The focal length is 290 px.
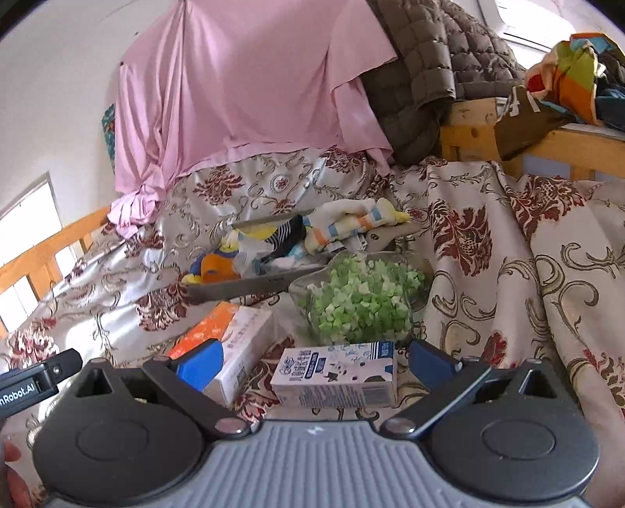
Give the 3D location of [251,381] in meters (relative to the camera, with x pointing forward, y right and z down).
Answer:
(0.275, -0.066, 0.112)

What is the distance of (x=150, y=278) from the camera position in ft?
1.726

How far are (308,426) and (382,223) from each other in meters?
0.360

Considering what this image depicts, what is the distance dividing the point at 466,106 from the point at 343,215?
0.491 meters

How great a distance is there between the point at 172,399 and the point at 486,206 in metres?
0.441

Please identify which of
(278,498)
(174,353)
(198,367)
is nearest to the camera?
(278,498)

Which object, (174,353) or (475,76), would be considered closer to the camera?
(174,353)

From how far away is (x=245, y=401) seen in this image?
251 millimetres

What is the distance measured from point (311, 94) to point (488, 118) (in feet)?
2.308

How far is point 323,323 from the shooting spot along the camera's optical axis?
0.280 m

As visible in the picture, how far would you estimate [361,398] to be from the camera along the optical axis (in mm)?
224

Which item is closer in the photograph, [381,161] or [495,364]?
[495,364]

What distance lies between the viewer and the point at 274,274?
41.4cm

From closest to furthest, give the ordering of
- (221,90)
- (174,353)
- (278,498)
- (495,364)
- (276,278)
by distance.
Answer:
(278,498), (495,364), (174,353), (276,278), (221,90)

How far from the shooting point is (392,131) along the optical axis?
744 millimetres

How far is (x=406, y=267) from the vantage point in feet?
1.040

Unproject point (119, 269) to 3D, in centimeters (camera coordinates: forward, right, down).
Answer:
(49.7, -40.6, -0.4)

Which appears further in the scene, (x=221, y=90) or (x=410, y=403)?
(x=221, y=90)

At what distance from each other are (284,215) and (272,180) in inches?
6.54

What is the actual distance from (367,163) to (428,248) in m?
0.442

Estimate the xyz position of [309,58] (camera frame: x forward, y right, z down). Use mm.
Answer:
(911, -27, -834)

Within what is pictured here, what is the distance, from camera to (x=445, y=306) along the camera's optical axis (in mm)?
270

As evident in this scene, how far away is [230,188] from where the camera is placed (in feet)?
2.431
